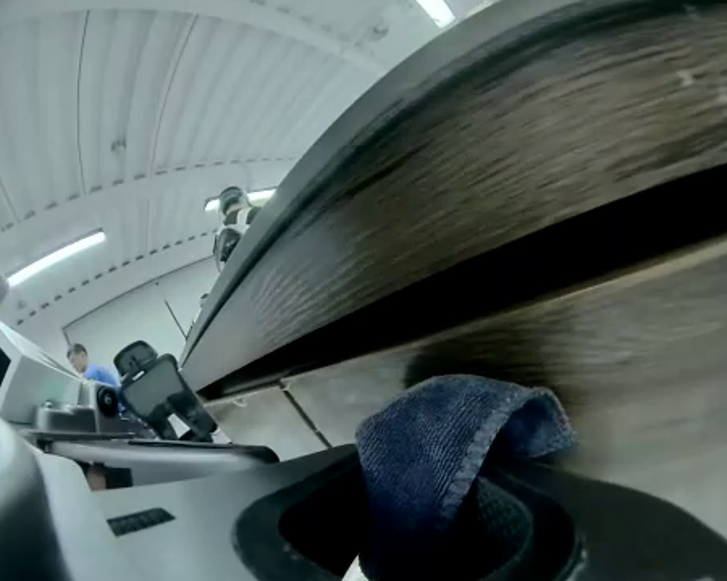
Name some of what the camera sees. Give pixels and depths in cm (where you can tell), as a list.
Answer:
- cloth [445,444]: 6.1 cm
- grey-brown wood-grain cabinet door [666,347]

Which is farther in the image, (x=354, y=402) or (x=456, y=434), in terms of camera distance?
(x=354, y=402)

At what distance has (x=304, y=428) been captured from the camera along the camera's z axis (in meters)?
0.20

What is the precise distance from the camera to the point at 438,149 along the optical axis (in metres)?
0.07

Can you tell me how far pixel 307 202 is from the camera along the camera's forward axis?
0.10m

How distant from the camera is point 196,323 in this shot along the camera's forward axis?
0.24m

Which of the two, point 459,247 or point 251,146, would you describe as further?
point 251,146

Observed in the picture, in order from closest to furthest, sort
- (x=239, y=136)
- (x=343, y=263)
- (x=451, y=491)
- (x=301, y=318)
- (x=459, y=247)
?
1. (x=451, y=491)
2. (x=459, y=247)
3. (x=343, y=263)
4. (x=301, y=318)
5. (x=239, y=136)

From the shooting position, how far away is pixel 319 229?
103mm

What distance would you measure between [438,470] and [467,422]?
0.02 m

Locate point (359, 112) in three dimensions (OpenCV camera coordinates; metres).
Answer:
(-0.003, -0.059, 0.074)

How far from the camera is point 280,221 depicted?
0.11 m

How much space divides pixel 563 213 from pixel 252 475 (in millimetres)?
121

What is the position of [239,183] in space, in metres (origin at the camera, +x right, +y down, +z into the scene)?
(-1.727, -1.496, 3.241)

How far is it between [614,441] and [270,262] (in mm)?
186

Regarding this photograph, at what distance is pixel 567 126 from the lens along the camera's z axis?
0.148 feet

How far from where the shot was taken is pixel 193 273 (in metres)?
4.07

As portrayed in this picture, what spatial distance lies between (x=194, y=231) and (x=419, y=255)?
4.89 meters
